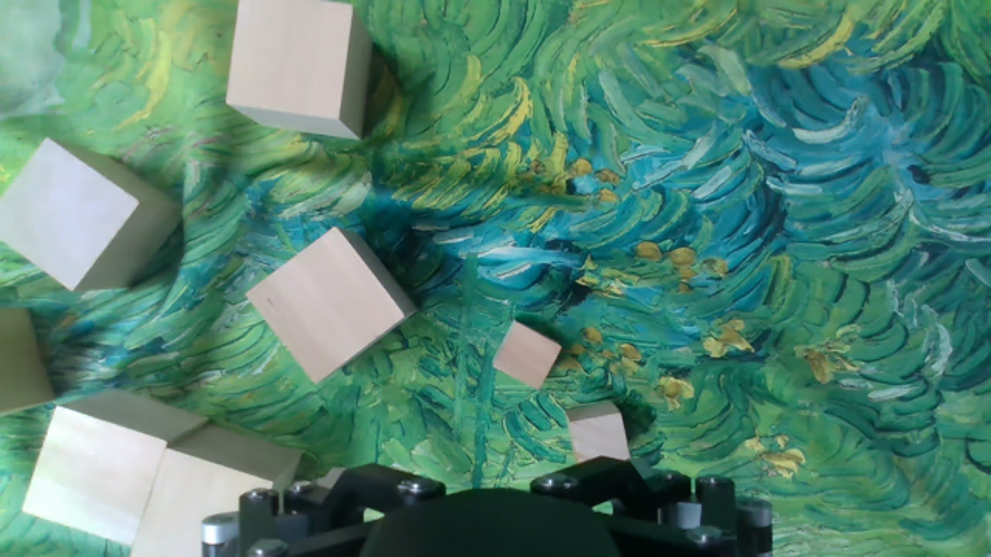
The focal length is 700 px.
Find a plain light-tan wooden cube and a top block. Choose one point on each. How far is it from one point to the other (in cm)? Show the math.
Plain light-tan wooden cube: pixel (332, 302), depth ≈ 36.5 cm
Top block: pixel (301, 59), depth ≈ 36.6 cm
Offset in the image plane ≈ 12.8 cm
Depth offset = 36.6 − 36.5 = 0.1 cm
Total distance = √(offset in the image plane² + depth offset²) = √(12.8² + 0.1²) = 12.8 cm
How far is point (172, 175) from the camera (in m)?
0.421
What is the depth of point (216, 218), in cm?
40.0
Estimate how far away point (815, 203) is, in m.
0.427
